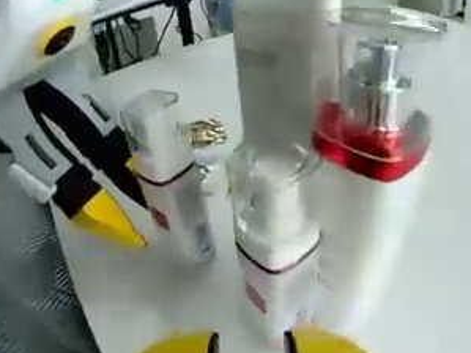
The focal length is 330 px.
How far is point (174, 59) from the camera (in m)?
0.609
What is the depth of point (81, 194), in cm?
17.5
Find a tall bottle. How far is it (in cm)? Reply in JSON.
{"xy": [169, 175], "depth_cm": 16.6}
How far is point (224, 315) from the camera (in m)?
0.192
